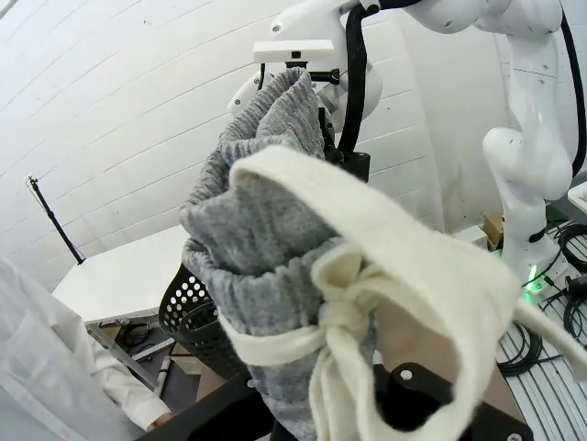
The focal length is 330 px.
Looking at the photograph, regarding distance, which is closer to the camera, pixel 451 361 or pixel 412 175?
pixel 451 361

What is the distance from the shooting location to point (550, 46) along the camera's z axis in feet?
1.39

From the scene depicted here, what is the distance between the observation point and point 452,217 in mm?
1799

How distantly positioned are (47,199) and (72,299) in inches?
36.56

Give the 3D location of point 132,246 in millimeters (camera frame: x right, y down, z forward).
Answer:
(-746, 101, 1420)

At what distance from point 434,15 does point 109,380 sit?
0.87 meters

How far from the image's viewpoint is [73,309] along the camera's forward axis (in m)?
1.11

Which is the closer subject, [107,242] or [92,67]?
[92,67]

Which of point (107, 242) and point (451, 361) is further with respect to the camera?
point (107, 242)

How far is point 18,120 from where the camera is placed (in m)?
1.45

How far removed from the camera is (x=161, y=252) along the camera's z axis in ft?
4.12

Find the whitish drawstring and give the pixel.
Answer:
(367, 249)

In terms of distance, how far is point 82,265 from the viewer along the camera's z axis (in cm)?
146.7

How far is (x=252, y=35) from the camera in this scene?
1362mm

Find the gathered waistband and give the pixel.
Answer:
[267, 231]

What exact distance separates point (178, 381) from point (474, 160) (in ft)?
7.32

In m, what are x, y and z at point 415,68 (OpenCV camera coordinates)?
(0.591, -0.756, 1.410)

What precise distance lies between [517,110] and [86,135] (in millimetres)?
1894

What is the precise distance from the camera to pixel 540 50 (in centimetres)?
44.5
